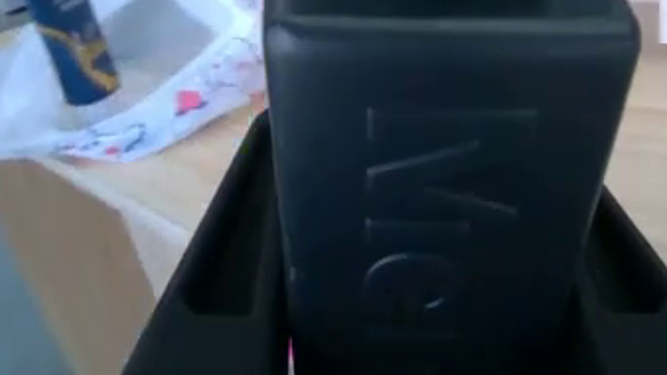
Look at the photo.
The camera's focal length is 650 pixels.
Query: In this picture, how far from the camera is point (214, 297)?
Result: 3.4 in
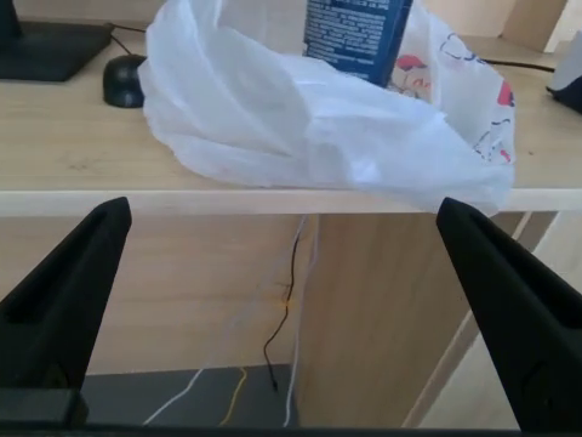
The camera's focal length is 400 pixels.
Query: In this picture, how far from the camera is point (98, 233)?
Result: 4.1 in
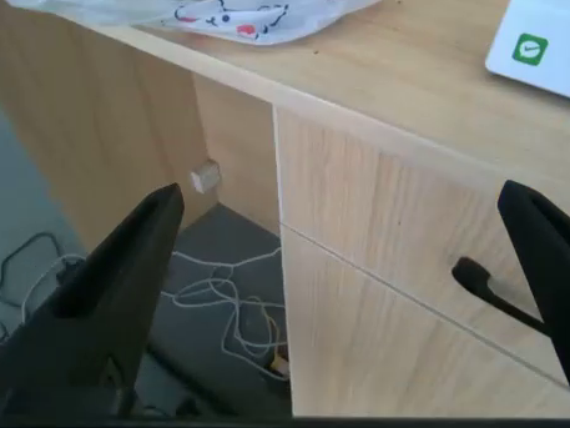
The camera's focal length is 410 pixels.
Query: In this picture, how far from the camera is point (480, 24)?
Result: 12.7 in
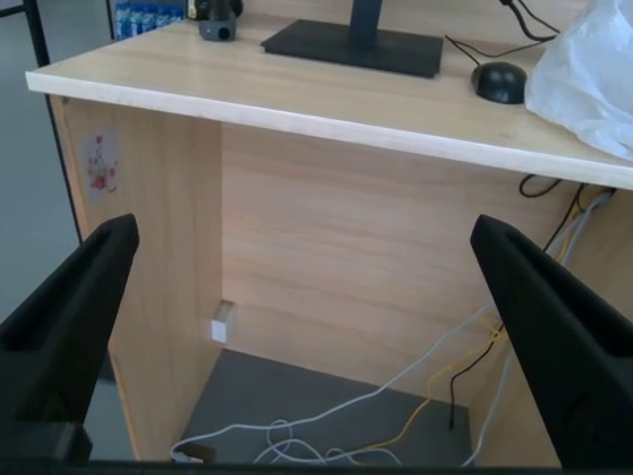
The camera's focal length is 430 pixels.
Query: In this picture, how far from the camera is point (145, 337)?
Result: 29.1 in
